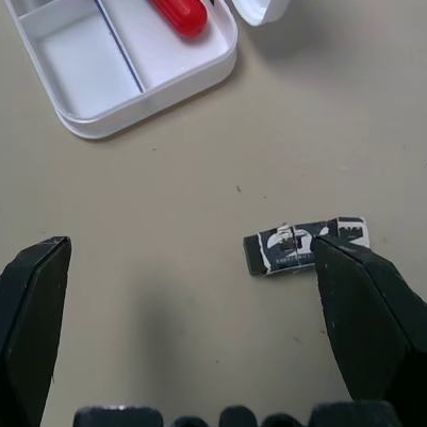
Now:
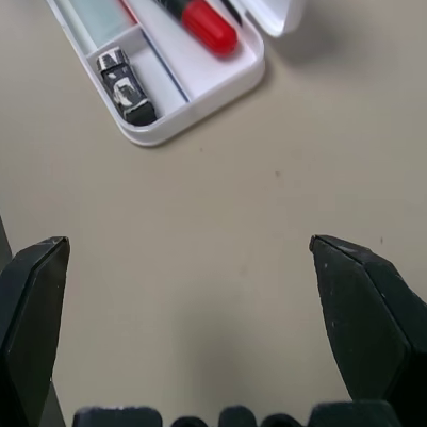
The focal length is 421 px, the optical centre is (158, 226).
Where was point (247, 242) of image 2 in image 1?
[198, 268]
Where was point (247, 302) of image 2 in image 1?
[193, 340]
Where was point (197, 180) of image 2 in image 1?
[146, 188]
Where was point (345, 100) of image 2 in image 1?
[324, 110]
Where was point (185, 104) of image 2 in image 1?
[139, 94]
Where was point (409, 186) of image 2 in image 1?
[384, 220]
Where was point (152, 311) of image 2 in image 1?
[82, 342]
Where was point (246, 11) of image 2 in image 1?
out of view
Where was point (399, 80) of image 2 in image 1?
[386, 93]
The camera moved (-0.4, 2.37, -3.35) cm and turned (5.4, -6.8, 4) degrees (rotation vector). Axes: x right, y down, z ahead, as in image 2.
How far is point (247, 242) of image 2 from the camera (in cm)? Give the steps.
In image 1: (198, 268)
Lens distortion: small
Without the rotation = (198, 268) rotated by (-5.4, 6.8, -4) degrees = (255, 305)
Disparity in y = 305 − 242 = 63 px
Pixels from centre = 305 − 226 = 79 px
Depth = (focal length × move down − pixels from centre × move ahead) / disparity = (421 × 2.37 − 79 × (-3.35)) / 63 = (997.77 − (-264.65)) / 63 = 1262.42 / 63 = 20.0 cm
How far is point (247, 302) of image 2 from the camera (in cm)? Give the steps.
In image 1: (193, 340)
Lens distortion: small
Without the rotation = (193, 340) rotated by (-5.4, 6.8, -4) degrees = (256, 382)
Disparity in y = 382 − 302 = 80 px
Pixels from centre = 382 − 226 = 156 px
Depth = (focal length × move down − pixels from centre × move ahead) / disparity = (421 × 2.37 − 156 × (-3.35)) / 80 = (997.77 − (-522.6)) / 80 = 1520.37 / 80 = 19.0 cm
